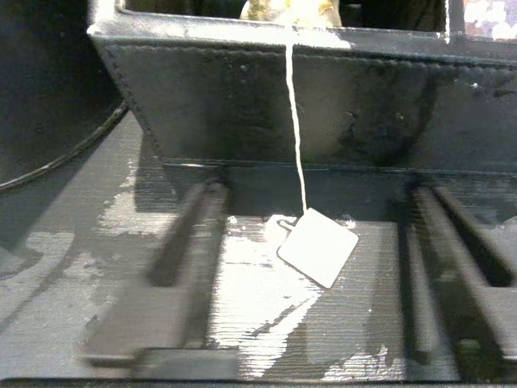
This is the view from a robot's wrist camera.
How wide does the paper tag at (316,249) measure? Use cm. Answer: The width across the paper tag at (316,249) works out to 2.1 cm.
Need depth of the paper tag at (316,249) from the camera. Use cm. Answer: The paper tag at (316,249) sits 12.1 cm from the camera.
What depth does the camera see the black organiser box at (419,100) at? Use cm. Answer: Relative to the camera, the black organiser box at (419,100) sits at a depth of 9.4 cm.
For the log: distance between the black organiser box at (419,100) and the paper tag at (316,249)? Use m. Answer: Straight-line distance, the black organiser box at (419,100) to the paper tag at (316,249): 0.057 m.
